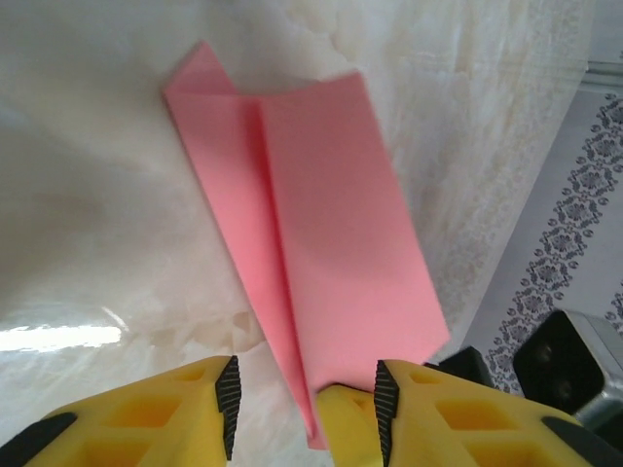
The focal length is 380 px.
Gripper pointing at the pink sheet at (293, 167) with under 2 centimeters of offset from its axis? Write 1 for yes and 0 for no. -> 0
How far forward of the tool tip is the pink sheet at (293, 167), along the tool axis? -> about 61 millimeters
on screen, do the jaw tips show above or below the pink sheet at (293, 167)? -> below
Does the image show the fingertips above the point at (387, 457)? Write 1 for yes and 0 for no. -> 1
